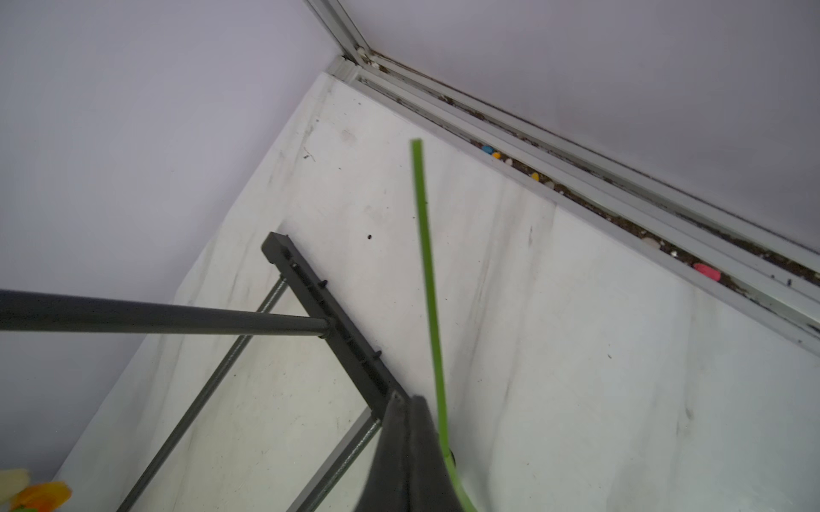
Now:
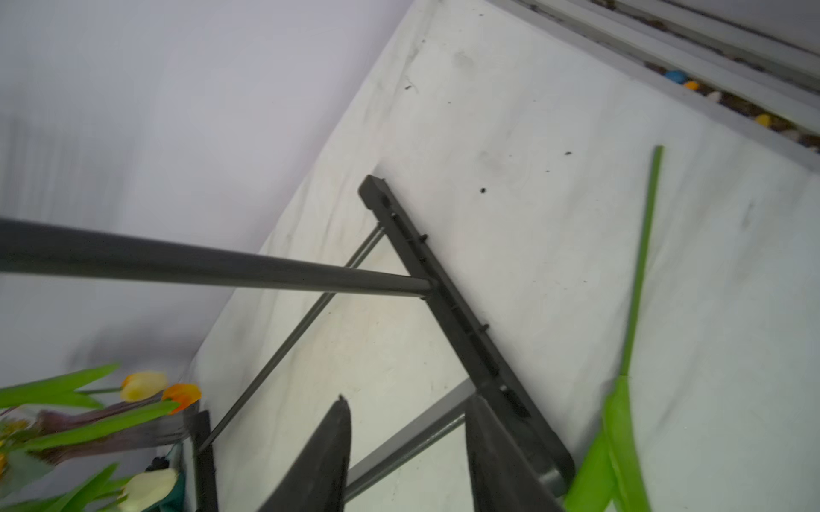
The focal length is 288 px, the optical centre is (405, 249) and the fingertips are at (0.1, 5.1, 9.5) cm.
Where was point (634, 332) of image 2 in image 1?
[480, 331]
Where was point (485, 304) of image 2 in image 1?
[377, 333]
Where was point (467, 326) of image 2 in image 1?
[361, 354]
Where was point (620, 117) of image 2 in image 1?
[455, 177]
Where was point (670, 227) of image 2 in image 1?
[491, 250]
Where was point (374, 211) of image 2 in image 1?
[277, 264]
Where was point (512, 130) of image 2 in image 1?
[387, 188]
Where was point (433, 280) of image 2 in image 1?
[330, 319]
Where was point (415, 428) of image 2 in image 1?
[322, 471]
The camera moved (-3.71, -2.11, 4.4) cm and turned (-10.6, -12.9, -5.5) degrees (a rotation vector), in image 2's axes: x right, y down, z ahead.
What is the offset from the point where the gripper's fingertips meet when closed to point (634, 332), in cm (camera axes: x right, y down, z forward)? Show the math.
Match in image 1: (480, 331)
Lens distortion: small
With the camera's turn undone = (480, 331) rotated by (10.6, 12.9, 5.5) degrees = (544, 290)
Disparity in x = 544 − 634 = -90 px
Pixels from centre = 544 − 405 = 139 px
Depth = (focal length × move right − pixels from centre × move ahead) ÷ disparity = (288 × (-3.71) − 139 × 4.4) ÷ (-90) = (-1068.48 − 611.6) ÷ (-90) = -1680.08 ÷ (-90) = 18.7 cm
Right of the camera ≈ 14.9 cm
Down from the camera ≈ 5.0 cm
From the fingertips = (right, down, depth) − fingertips = (14.9, 5.0, 18.7) − (0.1, 5.1, 9.5) = (14.8, -0.1, 9.2) cm
Would closing now pinch that exact spot? no
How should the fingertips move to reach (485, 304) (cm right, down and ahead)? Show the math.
Match in image 1: (377, 333)
Lens distortion: small
With the camera's turn undone = (377, 333) rotated by (10.6, 12.9, 5.5) degrees = (437, 278)
Disparity in x = 437 − 485 = -48 px
Pixels from centre = 437 − 405 = 32 px
Depth = (focal length × move right − pixels from centre × move ahead) ÷ disparity = (288 × (-3.71) − 32 × 4.4) ÷ (-48) = (-1068.48 − 140.8) ÷ (-48) = -1209.28 ÷ (-48) = 25.2 cm
Right of the camera ≈ 7.1 cm
Down from the camera ≈ 4.5 cm
From the fingertips = (right, down, depth) − fingertips = (7.1, 4.5, 25.2) − (0.1, 5.1, 9.5) = (7.0, -0.6, 15.7) cm
Would closing now pinch that exact spot? no
